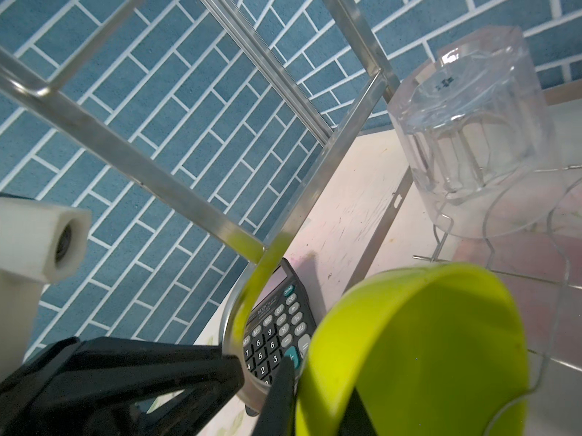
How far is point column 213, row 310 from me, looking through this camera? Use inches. 22.4 inches
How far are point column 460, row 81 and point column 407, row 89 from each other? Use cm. 3.2 centimeters
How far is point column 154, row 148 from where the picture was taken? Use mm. 486 millimeters
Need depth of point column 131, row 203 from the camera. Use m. 0.481 meters
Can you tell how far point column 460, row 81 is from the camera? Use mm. 126 millimeters
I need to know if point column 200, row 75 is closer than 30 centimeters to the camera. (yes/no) no
